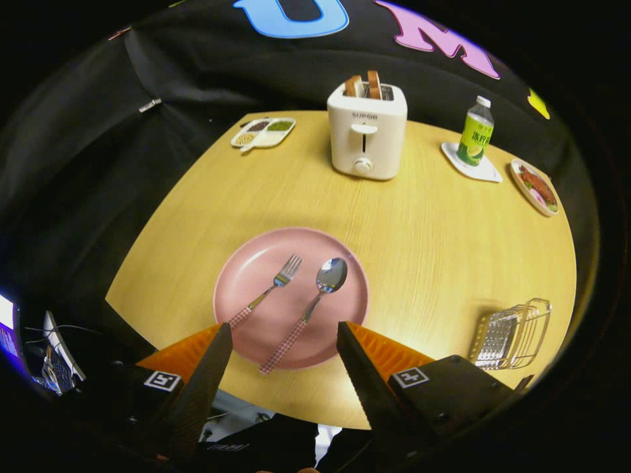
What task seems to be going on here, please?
Arranging cutlery on a plate
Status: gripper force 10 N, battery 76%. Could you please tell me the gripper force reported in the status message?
The reported gripper force is 10 N.
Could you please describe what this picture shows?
A two-jawed gripper is over a light wooden table holding a pink plate with a fork and spoon, a white toaster with bread in it, a bottle with a green label, a wire basket and some dishes of food, with black cloth behind.
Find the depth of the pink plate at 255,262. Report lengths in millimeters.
281 millimetres
